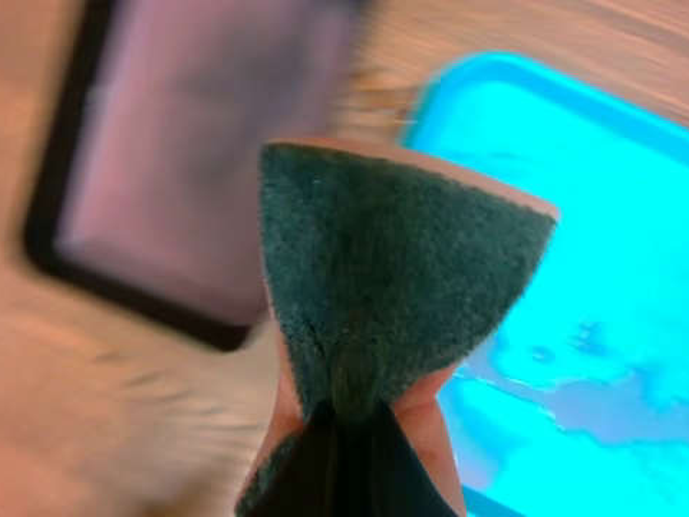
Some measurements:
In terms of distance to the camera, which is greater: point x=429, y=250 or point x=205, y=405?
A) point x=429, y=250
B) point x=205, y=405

B

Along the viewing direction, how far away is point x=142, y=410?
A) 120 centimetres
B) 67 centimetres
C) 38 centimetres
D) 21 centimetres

C

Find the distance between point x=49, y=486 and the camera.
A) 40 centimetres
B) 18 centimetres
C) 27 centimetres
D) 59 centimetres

A

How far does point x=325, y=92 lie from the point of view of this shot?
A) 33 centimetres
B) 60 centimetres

A

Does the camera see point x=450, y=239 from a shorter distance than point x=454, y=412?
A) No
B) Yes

B

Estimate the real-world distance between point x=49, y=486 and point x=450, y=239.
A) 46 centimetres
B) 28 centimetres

A

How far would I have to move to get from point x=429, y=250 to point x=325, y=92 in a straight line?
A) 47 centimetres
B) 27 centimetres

B

